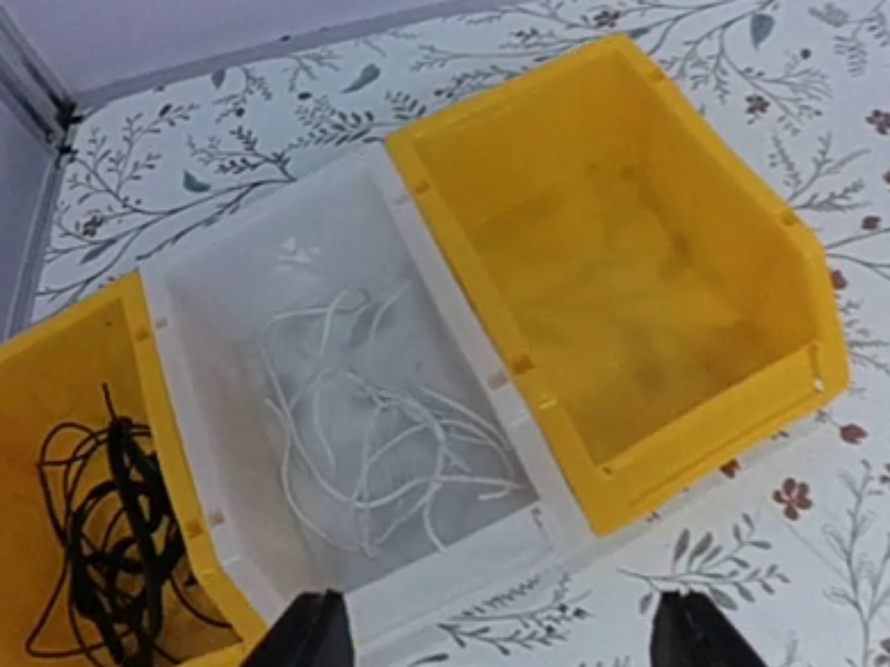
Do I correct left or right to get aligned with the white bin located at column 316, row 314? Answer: Left.
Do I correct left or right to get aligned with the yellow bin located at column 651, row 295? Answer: Right.
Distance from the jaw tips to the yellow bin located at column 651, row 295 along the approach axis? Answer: Around 24.4cm.
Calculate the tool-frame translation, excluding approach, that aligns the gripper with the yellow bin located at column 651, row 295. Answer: Right by 6.8cm and down by 9.0cm.
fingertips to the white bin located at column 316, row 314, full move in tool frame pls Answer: Left by 9.0cm, down by 10.5cm and forward by 25.2cm.
